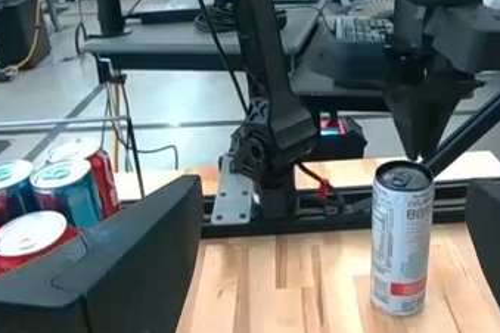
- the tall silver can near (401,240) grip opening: 2.1 inches
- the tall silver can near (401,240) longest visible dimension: 6.3 inches
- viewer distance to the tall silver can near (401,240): 17.5 inches
